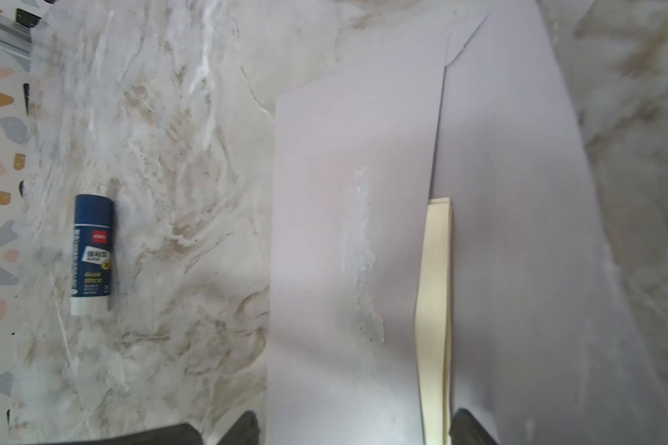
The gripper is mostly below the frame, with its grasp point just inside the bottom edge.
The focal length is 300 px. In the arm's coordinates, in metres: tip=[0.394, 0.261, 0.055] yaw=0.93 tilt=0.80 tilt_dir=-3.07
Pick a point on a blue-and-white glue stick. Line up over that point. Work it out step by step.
Blue-and-white glue stick: pixel (93, 207)
Spot straight below the gripper: (397, 395)
Offset right in the image ≈ -0.274 m
Offset up in the image ≈ 0.109 m
Image right, in the arm's axes = (cos(yaw), sin(yaw)) = (cos(0.93), sin(0.93)) = (0.598, 0.802)
Image up, in the arm's axes = (-sin(yaw), cos(yaw)) = (-0.802, 0.598)
Move = offset right · image right + offset up · image up = -0.274 · (0.598, 0.802) + 0.109 · (-0.802, 0.598) = (-0.251, -0.155) m
Goal = tip + move = (0.394, 0.261) + (-0.251, -0.155) = (0.143, 0.106) m
Length of the move = √((-0.251)² + (-0.155)²) = 0.295 m
Lined up already (within 0.02 m)? 0.295 ≥ 0.02, so no
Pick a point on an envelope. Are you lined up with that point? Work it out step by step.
Envelope: pixel (452, 118)
Spot straight below the gripper: (397, 395)
Offset right in the image ≈ 0.027 m
Offset up in the image ≈ 0.103 m
Image right, in the arm's axes = (cos(yaw), sin(yaw)) = (cos(0.93), sin(0.93)) = (0.598, 0.802)
Image up, in the arm's axes = (-sin(yaw), cos(yaw)) = (-0.802, 0.598)
Move = offset right · image right + offset up · image up = 0.027 · (0.598, 0.802) + 0.103 · (-0.802, 0.598) = (-0.066, 0.083) m
Goal = tip + move = (0.394, 0.261) + (-0.066, 0.083) = (0.328, 0.344) m
Length of the move = √((-0.066)² + 0.083²) = 0.106 m
Lined up (within 0.02 m)? 0.106 ≥ 0.02, so no
